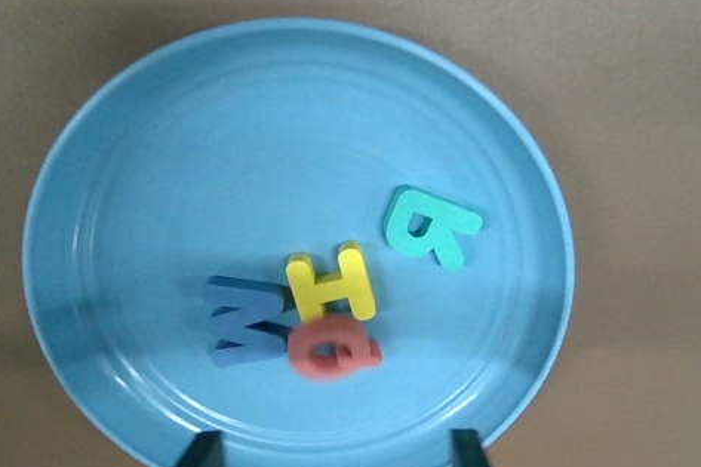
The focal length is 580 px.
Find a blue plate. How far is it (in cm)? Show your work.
Pixel: (120, 151)
Endpoints: (22, 263), (574, 263)
Apparent span = 574 - 22 = 552 px
Physical span: about 19.4 cm
Distance = focal length * physical span / apparent span = 580 * 19.4 / 552 = 20.4 cm
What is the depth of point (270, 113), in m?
0.198
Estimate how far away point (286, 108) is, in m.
0.198
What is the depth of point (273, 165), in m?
0.207
